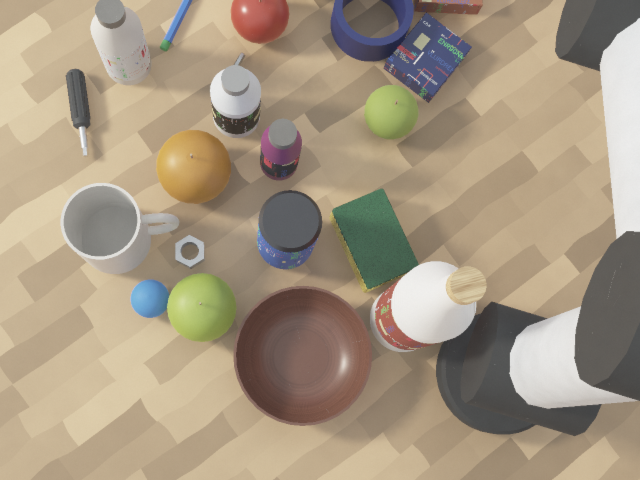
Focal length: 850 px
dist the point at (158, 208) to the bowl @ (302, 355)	9.4 in.
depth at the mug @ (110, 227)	38.3 in.
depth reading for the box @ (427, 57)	40.2 in.
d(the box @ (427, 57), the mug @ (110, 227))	16.8 in.
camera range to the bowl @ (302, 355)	37.9 in.
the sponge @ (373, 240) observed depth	37.7 in.
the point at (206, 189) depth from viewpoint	36.7 in.
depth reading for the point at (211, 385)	37.5 in.
